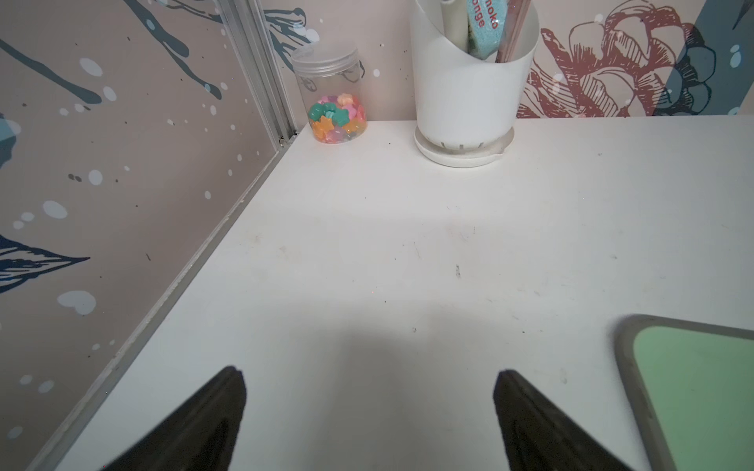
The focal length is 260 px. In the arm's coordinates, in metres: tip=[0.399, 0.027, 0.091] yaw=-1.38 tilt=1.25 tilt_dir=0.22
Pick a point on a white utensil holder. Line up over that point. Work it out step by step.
White utensil holder: pixel (465, 90)
Where the gripper would land: (389, 429)
Offset right in the picture ≈ 0.088 m
Offset up in the picture ≈ 0.230 m
Picture right, in the arm's axes = (cos(yaw), sin(yaw)) = (cos(-1.38), sin(-1.38)) = (0.190, -0.982)
Picture up, in the arm's axes = (-sin(yaw), cos(yaw)) = (0.982, 0.190)
Move = offset right * picture right + offset up * picture up = 0.088 * (0.190, -0.982) + 0.230 * (0.982, 0.190) = (0.243, -0.043) m
New position = tip + move = (0.399, 0.027) + (0.243, -0.043) = (0.642, -0.016) m
Distance to move = sqrt(0.243^2 + (-0.043)^2) = 0.247 m
Lined up already (within 0.02 m)? 0.247 >= 0.02, so no
